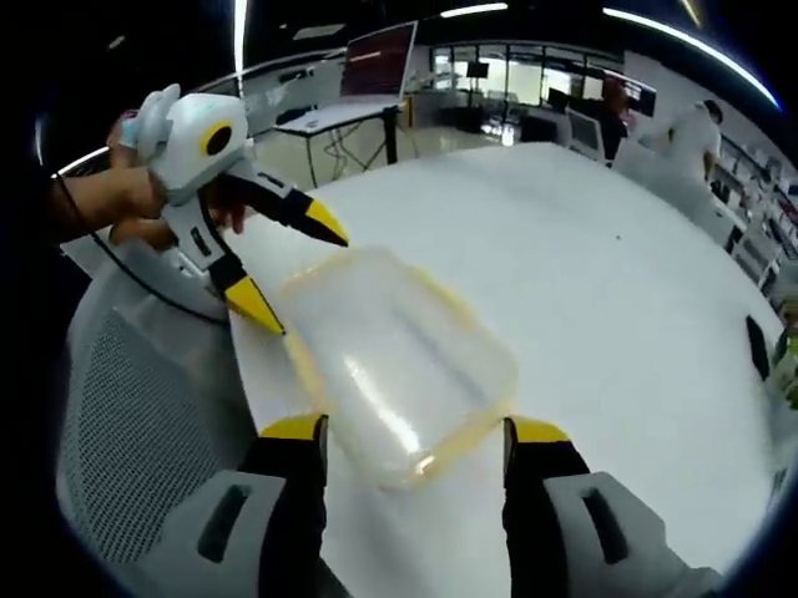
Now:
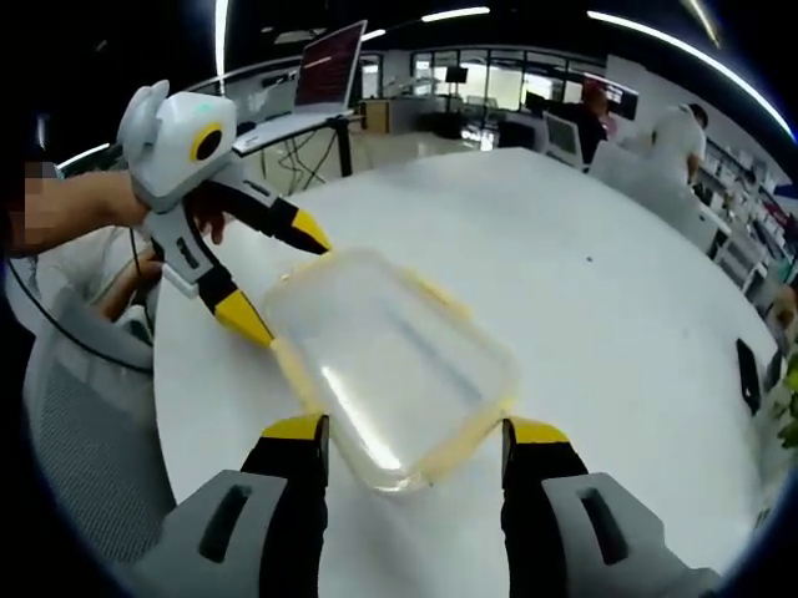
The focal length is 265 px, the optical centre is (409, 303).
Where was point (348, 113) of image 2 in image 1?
[402, 105]
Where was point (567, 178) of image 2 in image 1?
[594, 172]
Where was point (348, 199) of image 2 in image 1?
[410, 181]
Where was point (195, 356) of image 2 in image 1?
[285, 305]
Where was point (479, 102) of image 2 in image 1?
[500, 97]
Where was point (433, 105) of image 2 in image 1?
[454, 99]
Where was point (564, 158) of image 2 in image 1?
[586, 153]
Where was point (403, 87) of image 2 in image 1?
[424, 82]
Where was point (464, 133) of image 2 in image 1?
[486, 128]
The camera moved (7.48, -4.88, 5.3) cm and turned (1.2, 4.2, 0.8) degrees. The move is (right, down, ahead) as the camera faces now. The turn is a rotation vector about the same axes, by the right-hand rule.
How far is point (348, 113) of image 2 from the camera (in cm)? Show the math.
In image 1: (402, 105)
Lens distortion: too large to triangulate
Depth by eye: about 45.8 cm
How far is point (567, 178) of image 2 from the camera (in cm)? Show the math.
In image 1: (594, 172)
Lens distortion: too large to triangulate
Depth by eye: about 62.0 cm
